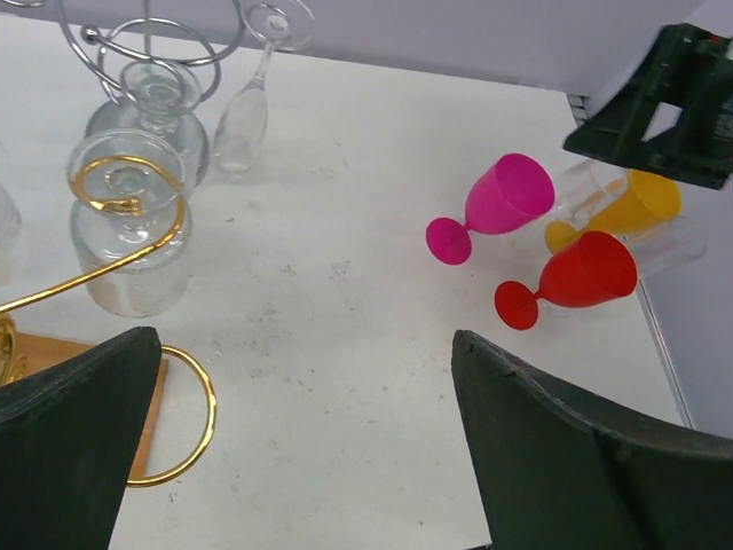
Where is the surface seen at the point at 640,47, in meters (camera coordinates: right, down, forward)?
(0.472, -0.393, 0.901)

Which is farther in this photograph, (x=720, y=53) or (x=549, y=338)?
(x=549, y=338)

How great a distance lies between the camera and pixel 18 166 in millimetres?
527

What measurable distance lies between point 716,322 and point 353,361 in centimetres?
59.9

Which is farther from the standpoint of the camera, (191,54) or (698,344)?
(698,344)

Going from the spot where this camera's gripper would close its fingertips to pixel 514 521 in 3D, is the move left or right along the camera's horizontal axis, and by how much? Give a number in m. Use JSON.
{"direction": "right", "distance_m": 0.049}

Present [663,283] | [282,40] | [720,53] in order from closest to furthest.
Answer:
[720,53]
[282,40]
[663,283]

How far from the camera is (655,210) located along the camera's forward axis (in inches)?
26.50

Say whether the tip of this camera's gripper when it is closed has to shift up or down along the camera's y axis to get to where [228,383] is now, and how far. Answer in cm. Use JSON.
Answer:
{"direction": "down", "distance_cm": 10.2}

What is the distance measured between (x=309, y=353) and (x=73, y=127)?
0.395m

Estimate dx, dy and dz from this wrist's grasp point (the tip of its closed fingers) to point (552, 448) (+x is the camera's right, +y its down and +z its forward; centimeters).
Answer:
(5.0, 1.1, -6.2)

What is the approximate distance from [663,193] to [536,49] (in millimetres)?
331

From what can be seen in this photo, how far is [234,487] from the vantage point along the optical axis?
1.652 ft

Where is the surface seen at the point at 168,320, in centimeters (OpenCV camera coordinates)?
(-22.1, 5.1, 53.7)

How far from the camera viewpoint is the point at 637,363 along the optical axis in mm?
791

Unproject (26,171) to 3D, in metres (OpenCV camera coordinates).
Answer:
(-0.387, -0.118, 0.529)

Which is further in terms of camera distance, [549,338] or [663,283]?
[663,283]

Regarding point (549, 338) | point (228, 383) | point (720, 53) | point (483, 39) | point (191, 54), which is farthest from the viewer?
point (483, 39)

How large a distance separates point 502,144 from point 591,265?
0.333 metres

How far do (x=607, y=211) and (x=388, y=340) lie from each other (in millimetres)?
347

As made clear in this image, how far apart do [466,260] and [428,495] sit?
32.4 centimetres

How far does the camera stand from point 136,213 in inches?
9.21

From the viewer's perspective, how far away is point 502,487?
0.109 metres

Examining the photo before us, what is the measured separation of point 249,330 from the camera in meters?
0.570

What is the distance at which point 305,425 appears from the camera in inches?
21.90

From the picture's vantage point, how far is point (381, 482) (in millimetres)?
568

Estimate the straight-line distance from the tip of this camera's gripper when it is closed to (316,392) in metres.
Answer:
0.445
